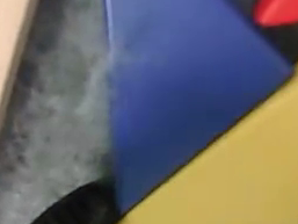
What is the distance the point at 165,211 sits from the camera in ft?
0.358

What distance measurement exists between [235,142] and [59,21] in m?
0.041

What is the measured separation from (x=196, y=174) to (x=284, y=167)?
0.057 ft

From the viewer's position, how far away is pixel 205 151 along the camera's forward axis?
0.339 ft

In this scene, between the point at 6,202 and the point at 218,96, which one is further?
the point at 6,202

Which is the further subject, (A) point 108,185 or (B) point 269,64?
(A) point 108,185

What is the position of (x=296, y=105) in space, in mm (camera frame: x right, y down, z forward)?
(27, -1, 96)

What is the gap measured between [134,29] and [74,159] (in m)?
0.037

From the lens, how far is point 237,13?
0.300 feet

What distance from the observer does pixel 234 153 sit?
0.335 ft

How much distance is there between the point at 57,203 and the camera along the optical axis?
110 millimetres

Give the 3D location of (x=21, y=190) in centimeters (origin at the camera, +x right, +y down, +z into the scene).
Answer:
(-2.9, 1.8, 12.3)

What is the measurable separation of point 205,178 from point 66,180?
0.034m

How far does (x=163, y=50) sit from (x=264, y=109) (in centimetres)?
2.2

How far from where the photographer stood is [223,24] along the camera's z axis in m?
0.092

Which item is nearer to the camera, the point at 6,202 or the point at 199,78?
the point at 199,78

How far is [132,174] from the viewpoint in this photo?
0.108m

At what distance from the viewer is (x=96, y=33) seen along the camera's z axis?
0.103 metres

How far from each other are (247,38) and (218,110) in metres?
0.016

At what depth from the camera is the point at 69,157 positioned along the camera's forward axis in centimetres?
11.7

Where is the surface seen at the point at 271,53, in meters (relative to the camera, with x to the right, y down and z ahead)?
(0.022, -0.010, 0.094)
